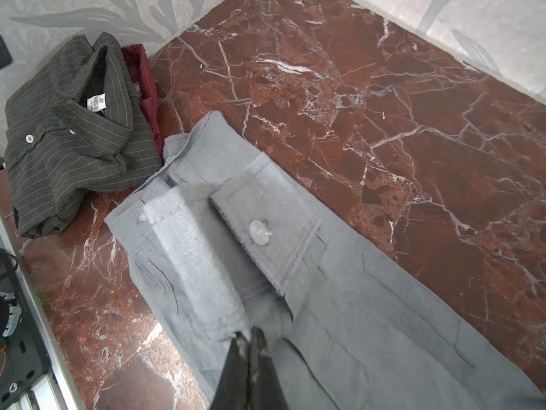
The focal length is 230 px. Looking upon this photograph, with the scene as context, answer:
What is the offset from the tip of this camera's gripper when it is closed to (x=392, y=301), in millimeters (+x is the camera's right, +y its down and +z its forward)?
(149, 53, 191)

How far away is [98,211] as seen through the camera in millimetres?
330

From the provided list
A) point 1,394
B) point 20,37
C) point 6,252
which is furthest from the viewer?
point 20,37

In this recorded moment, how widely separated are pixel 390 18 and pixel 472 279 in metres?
0.42

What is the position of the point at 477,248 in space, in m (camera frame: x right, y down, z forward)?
(0.245, 0.050, 0.312)

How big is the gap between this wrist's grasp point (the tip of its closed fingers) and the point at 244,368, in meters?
0.02

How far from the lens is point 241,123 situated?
0.38 meters

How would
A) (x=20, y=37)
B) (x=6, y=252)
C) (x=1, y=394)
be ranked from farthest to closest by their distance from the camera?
(x=20, y=37)
(x=6, y=252)
(x=1, y=394)

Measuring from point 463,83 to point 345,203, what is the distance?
0.857 ft

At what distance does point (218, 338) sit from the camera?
8.7 cm

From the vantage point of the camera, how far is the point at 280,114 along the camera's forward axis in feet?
1.25

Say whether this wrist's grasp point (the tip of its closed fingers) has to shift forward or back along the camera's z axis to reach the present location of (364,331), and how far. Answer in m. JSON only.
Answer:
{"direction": "forward", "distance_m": 0.185}

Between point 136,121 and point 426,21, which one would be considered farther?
point 426,21

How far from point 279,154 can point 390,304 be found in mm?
230

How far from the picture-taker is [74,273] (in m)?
0.30

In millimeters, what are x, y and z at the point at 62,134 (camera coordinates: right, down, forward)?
(-294, -92, 288)

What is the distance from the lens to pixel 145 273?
284 mm

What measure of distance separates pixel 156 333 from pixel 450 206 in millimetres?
409

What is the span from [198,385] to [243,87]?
16.39 inches

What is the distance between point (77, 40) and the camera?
347 mm

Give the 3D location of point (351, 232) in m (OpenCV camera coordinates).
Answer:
(0.100, 0.034, 0.317)

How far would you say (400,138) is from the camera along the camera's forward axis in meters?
0.36

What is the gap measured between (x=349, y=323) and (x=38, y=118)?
0.51m

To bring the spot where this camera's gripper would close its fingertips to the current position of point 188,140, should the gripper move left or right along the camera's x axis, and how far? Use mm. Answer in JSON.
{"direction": "left", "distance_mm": 117}

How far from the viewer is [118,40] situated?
442 millimetres

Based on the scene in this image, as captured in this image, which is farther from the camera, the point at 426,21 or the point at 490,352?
the point at 426,21

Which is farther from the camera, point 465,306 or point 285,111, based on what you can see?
point 285,111
